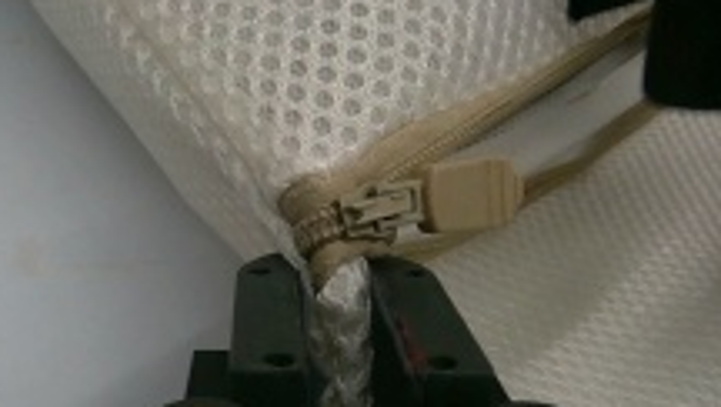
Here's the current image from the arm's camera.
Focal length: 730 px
distance camera to the tan zipper slider near (388, 201): 101 millimetres
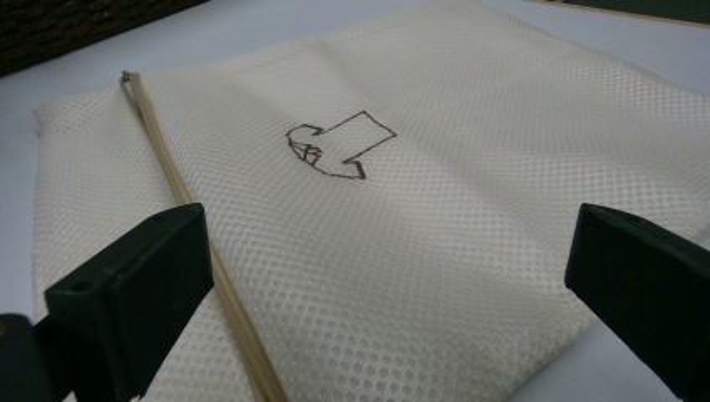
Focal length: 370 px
distance camera to point (595, 381): 131 millimetres
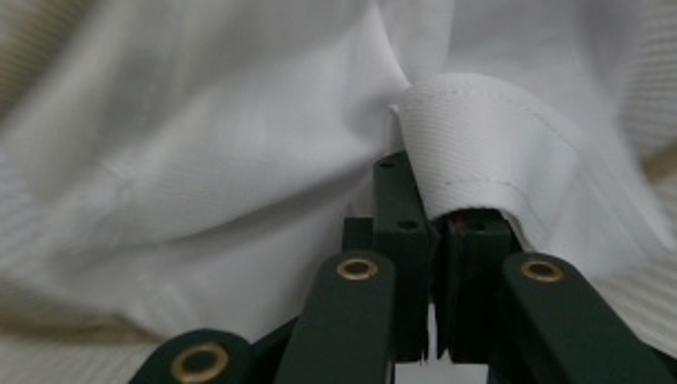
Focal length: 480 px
distance camera to the cloth near (480, 140): 92 millimetres
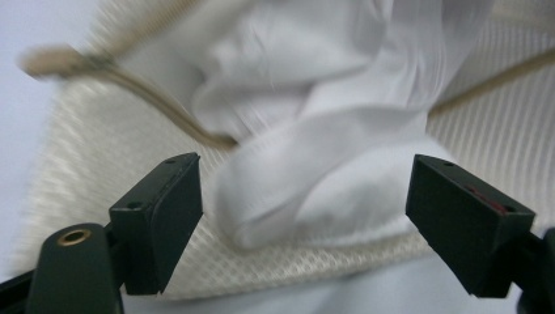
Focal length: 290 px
distance camera to point (495, 287): 65 millimetres
